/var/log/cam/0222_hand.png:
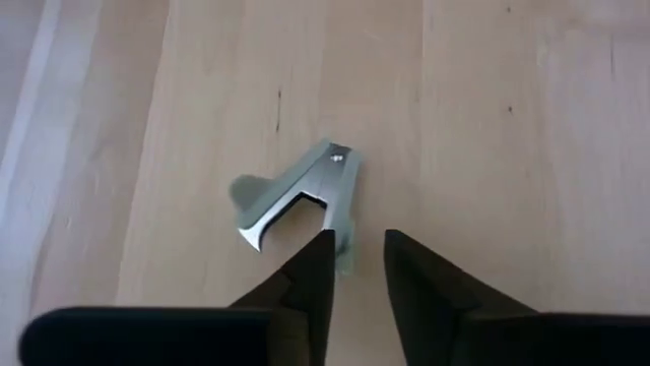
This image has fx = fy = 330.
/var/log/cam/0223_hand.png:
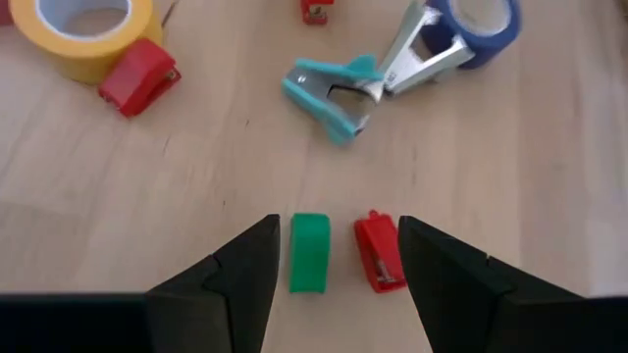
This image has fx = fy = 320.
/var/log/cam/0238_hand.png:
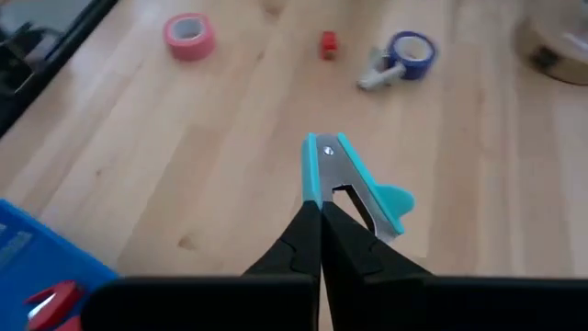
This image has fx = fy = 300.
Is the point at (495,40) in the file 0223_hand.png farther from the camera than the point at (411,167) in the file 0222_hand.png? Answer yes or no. yes
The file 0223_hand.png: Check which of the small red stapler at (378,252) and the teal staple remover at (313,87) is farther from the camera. the teal staple remover
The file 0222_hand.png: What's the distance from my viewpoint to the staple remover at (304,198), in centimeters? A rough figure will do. around 15 cm
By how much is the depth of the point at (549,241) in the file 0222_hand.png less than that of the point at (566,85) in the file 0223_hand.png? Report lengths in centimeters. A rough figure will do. 11 cm
